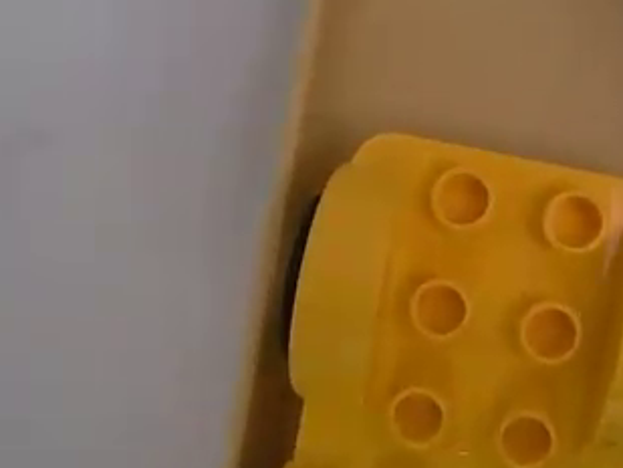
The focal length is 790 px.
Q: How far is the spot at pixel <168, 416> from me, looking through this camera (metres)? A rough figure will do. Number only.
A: 0.15
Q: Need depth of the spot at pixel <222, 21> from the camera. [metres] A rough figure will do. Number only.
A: 0.15
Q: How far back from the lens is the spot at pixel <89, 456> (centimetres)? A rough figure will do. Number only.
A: 15
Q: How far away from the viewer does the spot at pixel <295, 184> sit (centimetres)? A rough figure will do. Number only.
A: 14
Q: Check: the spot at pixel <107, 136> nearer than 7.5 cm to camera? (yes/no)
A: no
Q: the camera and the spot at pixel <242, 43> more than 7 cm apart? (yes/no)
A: yes
